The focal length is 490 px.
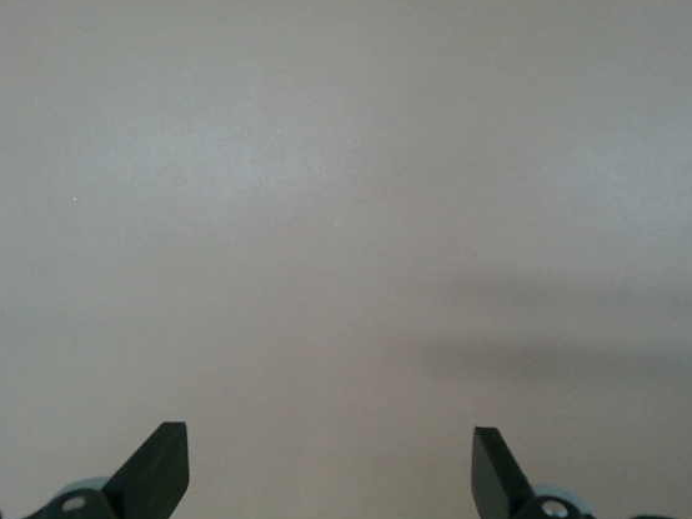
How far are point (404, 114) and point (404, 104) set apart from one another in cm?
1.2

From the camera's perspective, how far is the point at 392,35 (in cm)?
60.1

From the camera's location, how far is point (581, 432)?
615 mm

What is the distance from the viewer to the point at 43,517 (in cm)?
10.4

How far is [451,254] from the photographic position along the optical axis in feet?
2.019

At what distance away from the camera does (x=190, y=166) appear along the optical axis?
0.632 metres

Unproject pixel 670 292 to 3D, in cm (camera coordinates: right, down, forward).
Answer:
(41.3, 4.1, 59.8)

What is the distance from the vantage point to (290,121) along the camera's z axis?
2.030 feet

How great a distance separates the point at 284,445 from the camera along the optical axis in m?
0.651

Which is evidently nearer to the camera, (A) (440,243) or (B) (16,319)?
(A) (440,243)

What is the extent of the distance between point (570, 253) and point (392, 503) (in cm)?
40.6

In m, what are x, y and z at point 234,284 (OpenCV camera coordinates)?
(-0.146, 0.033, 0.639)

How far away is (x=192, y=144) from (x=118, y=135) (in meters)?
0.099

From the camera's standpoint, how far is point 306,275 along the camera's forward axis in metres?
0.631

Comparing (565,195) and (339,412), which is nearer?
(565,195)

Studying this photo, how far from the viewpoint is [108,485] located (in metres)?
0.117

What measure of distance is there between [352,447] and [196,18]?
0.588 meters

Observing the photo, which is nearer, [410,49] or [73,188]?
[410,49]

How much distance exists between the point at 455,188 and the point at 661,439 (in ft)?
1.392

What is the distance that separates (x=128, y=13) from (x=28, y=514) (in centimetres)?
69.7

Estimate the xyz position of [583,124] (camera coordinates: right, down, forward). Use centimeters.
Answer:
(29.5, -16.7, 59.2)
